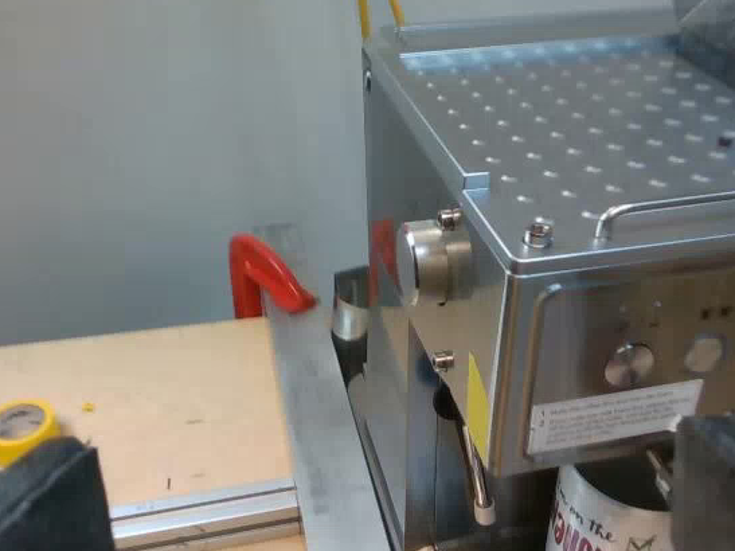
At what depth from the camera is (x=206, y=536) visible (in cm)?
56.5

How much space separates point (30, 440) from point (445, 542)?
34.1 cm

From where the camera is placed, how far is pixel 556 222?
0.289 metres

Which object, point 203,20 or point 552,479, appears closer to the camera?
point 552,479

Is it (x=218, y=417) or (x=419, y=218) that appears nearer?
(x=419, y=218)

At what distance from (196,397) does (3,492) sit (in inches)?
24.69

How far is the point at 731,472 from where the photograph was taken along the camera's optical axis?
0.100m

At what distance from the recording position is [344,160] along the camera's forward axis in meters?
0.931

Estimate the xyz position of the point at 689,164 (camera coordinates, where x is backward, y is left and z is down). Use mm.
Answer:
(-328, -129, -44)

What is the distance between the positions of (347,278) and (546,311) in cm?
43.3

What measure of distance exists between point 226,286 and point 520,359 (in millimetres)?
714

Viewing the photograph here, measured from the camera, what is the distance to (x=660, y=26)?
46.8cm

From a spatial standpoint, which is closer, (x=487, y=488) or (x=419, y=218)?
(x=419, y=218)

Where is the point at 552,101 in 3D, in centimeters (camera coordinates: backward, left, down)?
(-38.9, -8.8, -8.2)

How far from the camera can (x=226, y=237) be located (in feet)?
3.083

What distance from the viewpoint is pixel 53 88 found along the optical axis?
825 mm

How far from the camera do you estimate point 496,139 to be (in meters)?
0.351

